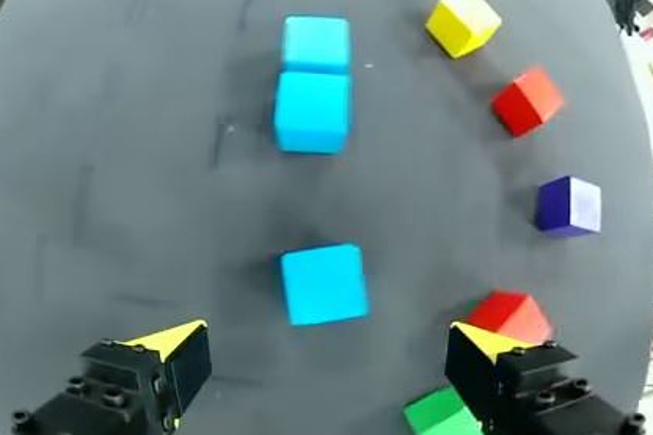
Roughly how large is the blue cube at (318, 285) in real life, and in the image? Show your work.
Physical span ≈ 3.2 cm
Endpoints: (284, 291), (363, 278)
Span in the image = √((363 − 284)² + (291 − 278)²) = 80 px
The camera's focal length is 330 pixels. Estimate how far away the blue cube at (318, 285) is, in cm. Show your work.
Distance = focal length × physical span ÷ span in the image = 330 × 3.2 ÷ 80 = 13.2 cm
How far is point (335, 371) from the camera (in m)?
0.153
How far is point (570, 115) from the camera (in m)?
0.193
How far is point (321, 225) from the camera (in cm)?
16.4
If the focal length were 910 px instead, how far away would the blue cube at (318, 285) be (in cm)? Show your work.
Distance = focal length × physical span ÷ span in the image = 910 × 3.2 ÷ 80 = 36.4 cm
